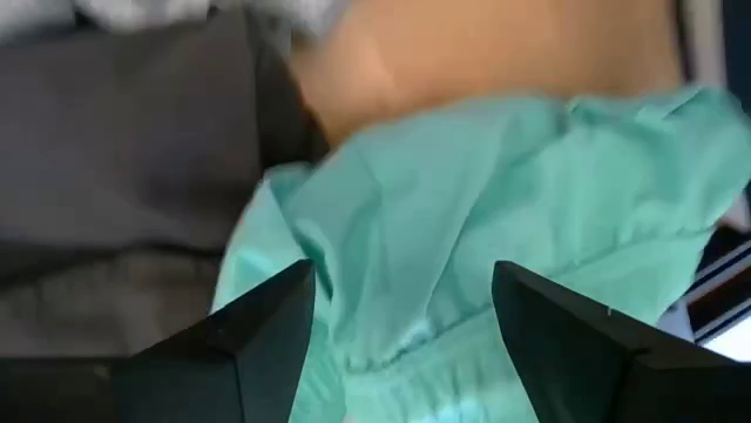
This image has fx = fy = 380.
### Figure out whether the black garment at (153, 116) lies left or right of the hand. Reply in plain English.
Left, no doubt.

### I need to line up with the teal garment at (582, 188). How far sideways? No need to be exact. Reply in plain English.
Around 8 centimetres right.

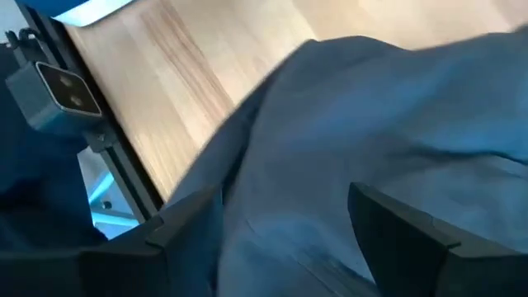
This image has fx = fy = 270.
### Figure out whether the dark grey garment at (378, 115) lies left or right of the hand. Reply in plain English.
Right, no doubt.

